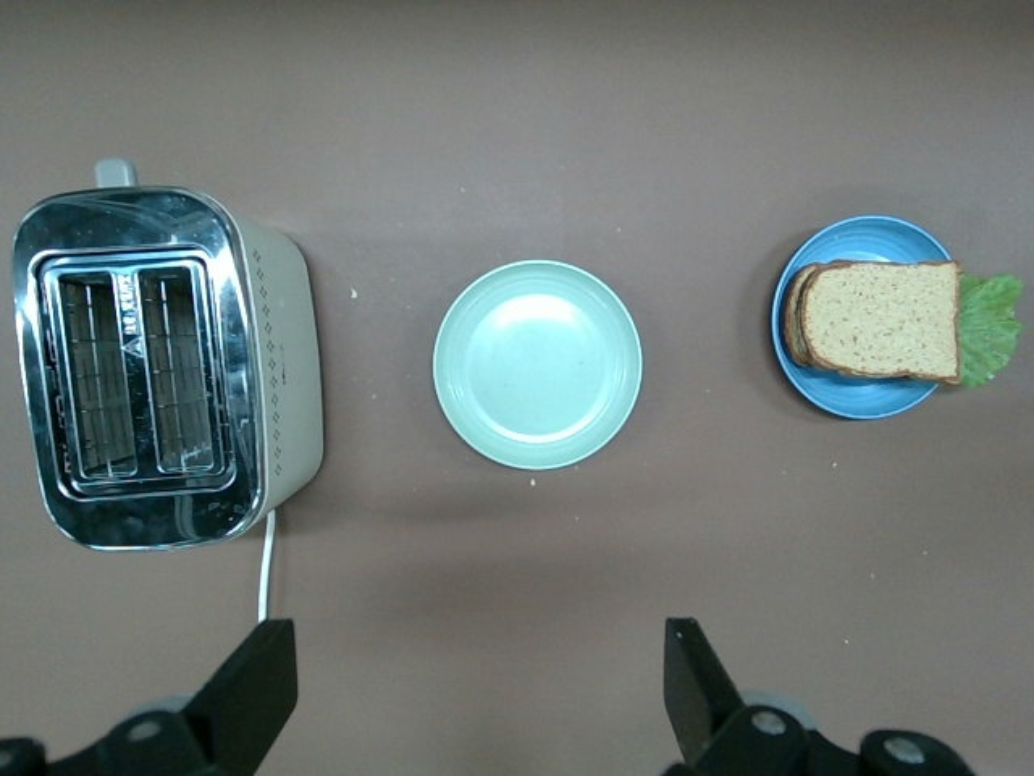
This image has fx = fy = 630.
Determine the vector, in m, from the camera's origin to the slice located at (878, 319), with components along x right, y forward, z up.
[0.331, 0.578, 0.071]

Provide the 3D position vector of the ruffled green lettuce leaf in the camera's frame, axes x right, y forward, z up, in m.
[0.448, 0.594, 0.065]

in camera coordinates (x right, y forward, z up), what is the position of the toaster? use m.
[-0.258, 0.447, 0.063]

